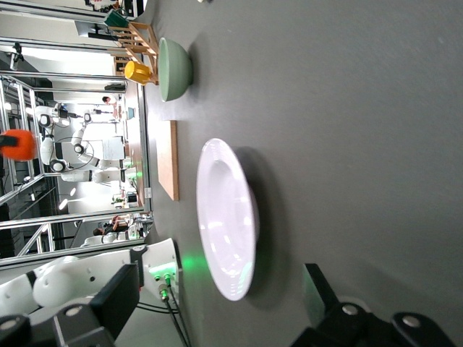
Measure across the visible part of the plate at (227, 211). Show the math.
Actual size ≈ 20.1 cm
Edge pixels: (219, 139), (237, 299)
Apparent size = √((237 - 219)² + (299 - 139)²) = 161 px
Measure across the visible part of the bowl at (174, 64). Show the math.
Actual size ≈ 11.2 cm
Edge pixels: (175, 42), (175, 98)
Apparent size = 98 - 42 = 56 px
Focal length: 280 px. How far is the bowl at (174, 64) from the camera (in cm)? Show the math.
Depth = focal length · actual size / apparent size = 280 · 11.2 / 56 = 56.0 cm
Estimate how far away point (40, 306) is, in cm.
78.2
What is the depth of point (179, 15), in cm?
67.7
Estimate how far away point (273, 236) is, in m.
0.319
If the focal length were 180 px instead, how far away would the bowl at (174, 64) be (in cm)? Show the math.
Depth = focal length · actual size / apparent size = 180 · 11.2 / 56 = 36.0 cm
